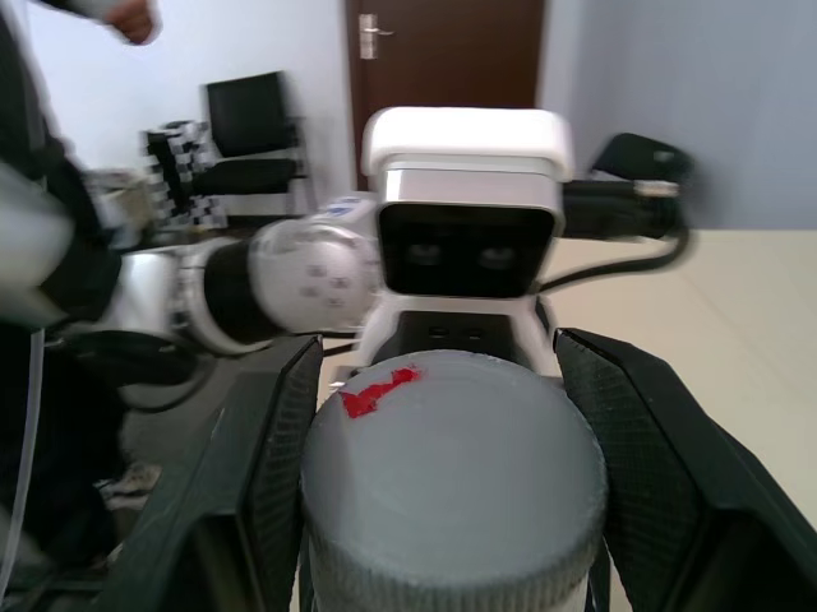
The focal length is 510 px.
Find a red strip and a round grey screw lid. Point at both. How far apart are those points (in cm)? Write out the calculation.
Red strip: at (359, 404), depth ≈ 8.6 cm
Round grey screw lid: at (455, 481), depth ≈ 7.3 cm
Gap in the image plane ≈ 1.7 cm
Depth gap = 8.6 − 7.3 = 1.3 cm
Straight-line distance = √(gap in the image plane² + depth gap²) = √(1.7² + 1.3²) = 2.1 cm
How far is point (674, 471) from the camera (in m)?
0.061
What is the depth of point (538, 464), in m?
0.076
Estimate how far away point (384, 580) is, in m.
0.064
